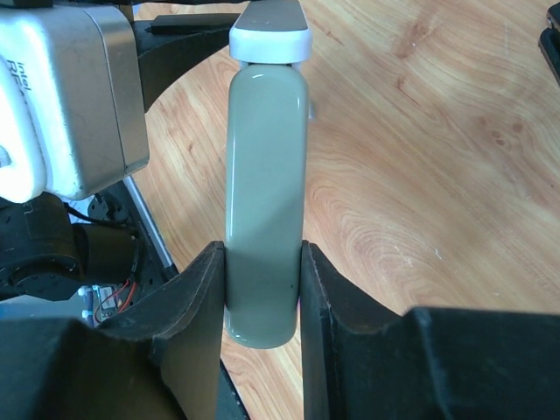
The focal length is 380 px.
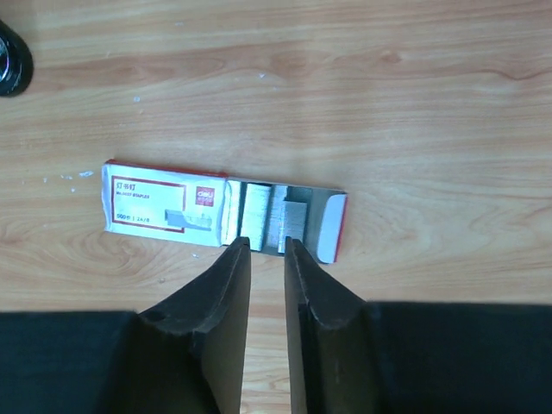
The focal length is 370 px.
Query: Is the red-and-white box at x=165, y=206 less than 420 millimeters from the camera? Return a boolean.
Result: true
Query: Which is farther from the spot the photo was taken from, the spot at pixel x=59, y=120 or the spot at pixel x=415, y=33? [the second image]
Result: the spot at pixel x=59, y=120
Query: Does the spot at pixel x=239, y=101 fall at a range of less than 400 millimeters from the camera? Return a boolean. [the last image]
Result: true
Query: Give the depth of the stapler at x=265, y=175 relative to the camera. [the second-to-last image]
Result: 129 millimeters
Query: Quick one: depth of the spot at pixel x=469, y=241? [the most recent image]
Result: 196 millimeters
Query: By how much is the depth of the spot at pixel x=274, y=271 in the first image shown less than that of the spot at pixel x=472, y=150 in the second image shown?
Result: 54 millimeters
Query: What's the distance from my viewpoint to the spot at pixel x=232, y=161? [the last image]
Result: 200 millimeters
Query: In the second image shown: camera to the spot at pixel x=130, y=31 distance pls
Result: 190 millimeters
